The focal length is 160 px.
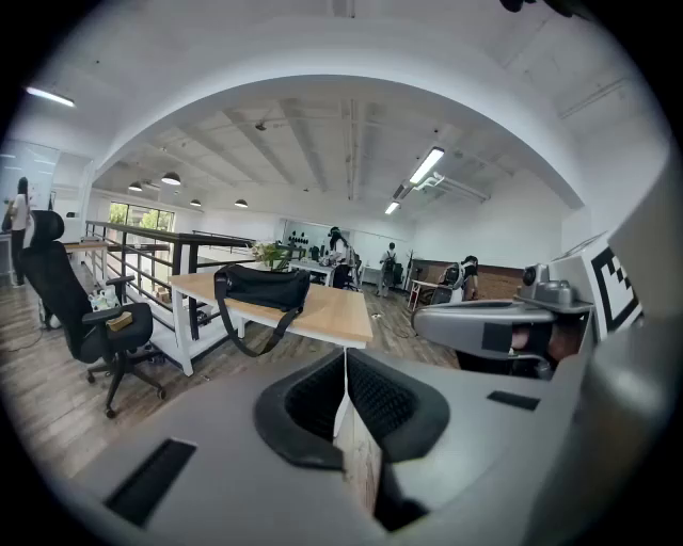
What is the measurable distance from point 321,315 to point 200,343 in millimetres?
1227

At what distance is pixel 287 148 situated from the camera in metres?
3.56

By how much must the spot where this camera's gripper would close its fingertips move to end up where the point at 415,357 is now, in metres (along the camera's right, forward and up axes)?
(0.908, 1.657, -1.023)

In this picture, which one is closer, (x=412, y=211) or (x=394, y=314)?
(x=394, y=314)

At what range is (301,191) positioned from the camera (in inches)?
221.31

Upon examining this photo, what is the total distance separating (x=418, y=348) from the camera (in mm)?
2023

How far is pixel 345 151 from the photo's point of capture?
333.0cm

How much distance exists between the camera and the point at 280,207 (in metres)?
5.62

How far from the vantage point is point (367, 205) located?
5.57 metres

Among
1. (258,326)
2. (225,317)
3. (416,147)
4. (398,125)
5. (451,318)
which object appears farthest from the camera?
(416,147)

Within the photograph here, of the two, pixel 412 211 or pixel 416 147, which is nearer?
pixel 416 147

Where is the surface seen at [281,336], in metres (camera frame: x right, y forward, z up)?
(-0.249, 0.612, -0.267)

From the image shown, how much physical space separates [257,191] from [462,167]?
657.2 centimetres

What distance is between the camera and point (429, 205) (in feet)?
15.26

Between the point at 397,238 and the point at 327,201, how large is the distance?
289.3 cm

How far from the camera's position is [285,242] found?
18.822ft

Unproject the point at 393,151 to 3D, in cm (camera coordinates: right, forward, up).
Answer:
(107.8, 285.6, 253.0)

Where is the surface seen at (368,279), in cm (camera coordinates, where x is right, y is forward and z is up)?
(93.4, 558.4, -29.1)

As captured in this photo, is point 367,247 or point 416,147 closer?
point 416,147

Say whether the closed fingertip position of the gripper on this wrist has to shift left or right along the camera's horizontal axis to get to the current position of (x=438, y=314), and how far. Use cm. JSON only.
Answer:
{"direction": "right", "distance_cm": 6.0}

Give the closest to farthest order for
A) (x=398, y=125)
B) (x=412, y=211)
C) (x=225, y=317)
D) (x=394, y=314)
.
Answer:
(x=225, y=317)
(x=398, y=125)
(x=394, y=314)
(x=412, y=211)

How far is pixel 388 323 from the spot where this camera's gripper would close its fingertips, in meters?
3.00

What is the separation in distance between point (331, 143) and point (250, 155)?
2683 mm

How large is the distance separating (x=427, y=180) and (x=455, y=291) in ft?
7.01

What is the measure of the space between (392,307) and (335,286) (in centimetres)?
172.3

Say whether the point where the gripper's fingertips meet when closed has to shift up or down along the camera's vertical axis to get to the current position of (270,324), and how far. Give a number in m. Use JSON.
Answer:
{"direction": "down", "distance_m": 0.175}

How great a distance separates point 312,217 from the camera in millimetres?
5641
